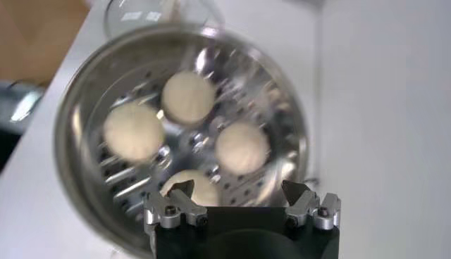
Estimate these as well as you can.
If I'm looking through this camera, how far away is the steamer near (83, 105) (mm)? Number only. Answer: 281
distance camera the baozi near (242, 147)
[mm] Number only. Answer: 310
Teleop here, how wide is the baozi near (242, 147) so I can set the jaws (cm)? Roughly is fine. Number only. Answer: 8
